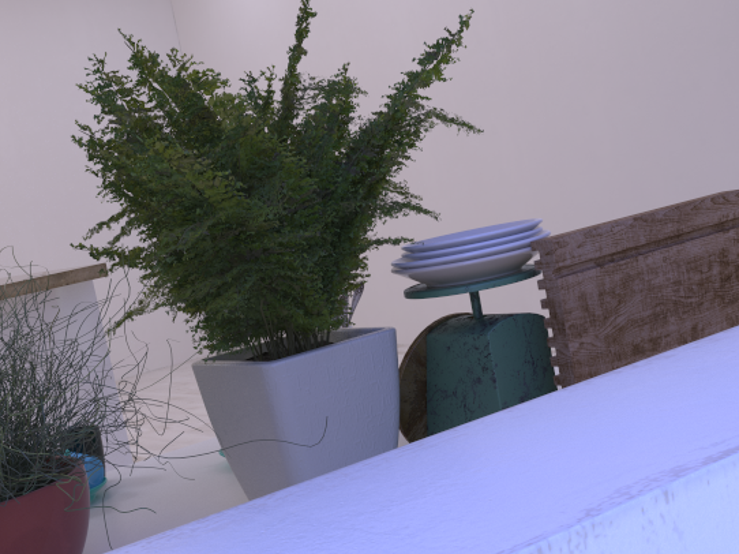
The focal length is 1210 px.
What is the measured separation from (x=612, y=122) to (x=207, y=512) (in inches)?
169

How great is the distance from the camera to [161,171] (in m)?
1.01

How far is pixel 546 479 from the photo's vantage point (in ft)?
1.68

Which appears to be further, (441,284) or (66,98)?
(66,98)

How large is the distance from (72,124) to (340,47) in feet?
6.23

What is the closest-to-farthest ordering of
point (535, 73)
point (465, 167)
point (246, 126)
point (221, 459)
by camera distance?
point (246, 126)
point (221, 459)
point (535, 73)
point (465, 167)

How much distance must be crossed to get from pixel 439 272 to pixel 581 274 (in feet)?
0.44

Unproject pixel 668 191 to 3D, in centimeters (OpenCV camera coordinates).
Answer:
(124, -35, 516)

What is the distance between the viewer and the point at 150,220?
111 cm

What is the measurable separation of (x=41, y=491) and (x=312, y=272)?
0.33 metres

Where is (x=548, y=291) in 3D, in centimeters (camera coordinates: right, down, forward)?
(17, 1, 117)

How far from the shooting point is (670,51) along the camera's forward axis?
5.03 meters

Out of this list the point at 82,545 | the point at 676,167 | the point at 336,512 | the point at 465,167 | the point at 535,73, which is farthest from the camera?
the point at 465,167

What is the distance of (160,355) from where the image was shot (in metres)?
7.79

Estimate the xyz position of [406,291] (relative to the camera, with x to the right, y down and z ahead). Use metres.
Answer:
(0.04, 0.01, 1.23)

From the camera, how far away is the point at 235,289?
1132 millimetres

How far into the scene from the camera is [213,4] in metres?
7.60

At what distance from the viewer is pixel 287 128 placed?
1.17 meters

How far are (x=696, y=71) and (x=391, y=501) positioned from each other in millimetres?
4696

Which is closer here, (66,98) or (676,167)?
(676,167)

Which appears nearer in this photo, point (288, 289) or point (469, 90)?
point (288, 289)

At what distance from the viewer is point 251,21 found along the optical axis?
7.30 metres

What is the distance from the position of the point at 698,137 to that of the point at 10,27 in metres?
4.29
